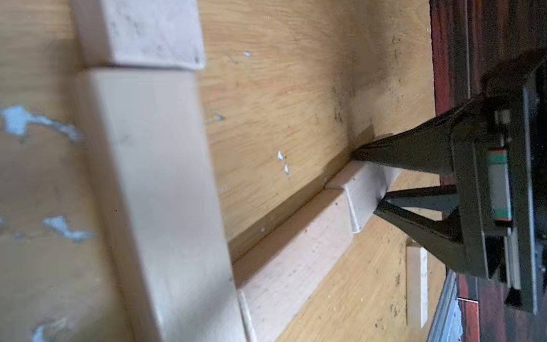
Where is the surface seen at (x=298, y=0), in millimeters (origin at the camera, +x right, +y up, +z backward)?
(13, 76, -167)

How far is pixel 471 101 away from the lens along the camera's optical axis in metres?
0.161

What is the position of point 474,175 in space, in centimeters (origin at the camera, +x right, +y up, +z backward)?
(8.8, -0.2, -14.1)

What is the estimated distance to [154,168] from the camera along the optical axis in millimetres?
88

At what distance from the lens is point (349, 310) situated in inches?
8.29

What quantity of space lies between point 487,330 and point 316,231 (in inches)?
21.24

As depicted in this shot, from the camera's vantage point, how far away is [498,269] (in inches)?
5.80

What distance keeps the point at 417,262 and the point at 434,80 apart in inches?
10.53

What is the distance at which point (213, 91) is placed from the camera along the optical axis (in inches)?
4.74

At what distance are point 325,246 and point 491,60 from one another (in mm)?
403

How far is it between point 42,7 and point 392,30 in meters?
0.271

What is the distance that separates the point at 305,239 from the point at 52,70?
0.107m

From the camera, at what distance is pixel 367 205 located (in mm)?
203

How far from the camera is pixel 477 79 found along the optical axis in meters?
0.440

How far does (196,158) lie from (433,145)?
0.436 feet

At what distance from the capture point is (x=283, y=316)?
135mm

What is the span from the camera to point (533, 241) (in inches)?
5.26

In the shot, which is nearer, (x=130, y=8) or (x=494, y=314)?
(x=130, y=8)

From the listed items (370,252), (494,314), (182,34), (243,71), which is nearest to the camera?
(182,34)

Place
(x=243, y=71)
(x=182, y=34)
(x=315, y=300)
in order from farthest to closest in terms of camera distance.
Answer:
(x=315, y=300), (x=243, y=71), (x=182, y=34)

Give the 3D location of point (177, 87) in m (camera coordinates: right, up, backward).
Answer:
(-0.026, 0.021, -0.094)

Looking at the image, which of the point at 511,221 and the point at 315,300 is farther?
the point at 315,300
